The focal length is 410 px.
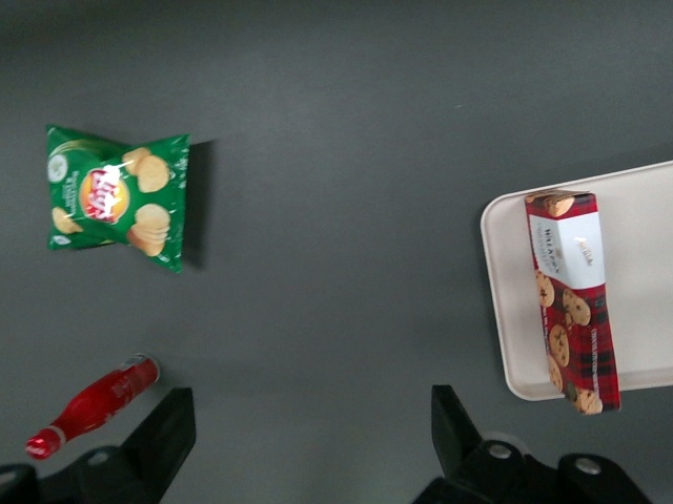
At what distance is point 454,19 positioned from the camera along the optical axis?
0.458 m

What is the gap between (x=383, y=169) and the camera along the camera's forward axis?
1.645ft

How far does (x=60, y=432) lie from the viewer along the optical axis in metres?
0.458

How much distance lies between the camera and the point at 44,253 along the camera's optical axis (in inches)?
23.62

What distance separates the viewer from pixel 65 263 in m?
0.598

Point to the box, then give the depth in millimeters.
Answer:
(574, 297), 415 millimeters

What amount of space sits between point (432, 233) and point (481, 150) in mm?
113

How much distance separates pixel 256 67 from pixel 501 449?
1.679 ft

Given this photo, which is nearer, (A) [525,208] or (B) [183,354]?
(A) [525,208]

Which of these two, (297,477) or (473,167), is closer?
(473,167)

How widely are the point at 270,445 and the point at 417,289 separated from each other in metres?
0.322

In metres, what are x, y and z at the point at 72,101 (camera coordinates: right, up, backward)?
(-0.362, 0.212, -0.549)

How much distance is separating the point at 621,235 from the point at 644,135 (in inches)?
4.42

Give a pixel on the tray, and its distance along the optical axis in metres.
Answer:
[643, 222], 0.466 metres

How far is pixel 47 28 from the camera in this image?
0.536 m

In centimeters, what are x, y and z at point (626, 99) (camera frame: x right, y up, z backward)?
(31.6, 17.5, -44.6)

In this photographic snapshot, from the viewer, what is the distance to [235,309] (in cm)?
56.8

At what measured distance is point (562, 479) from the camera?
0.094 metres

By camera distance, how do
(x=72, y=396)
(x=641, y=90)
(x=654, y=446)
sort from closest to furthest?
(x=641, y=90) < (x=654, y=446) < (x=72, y=396)
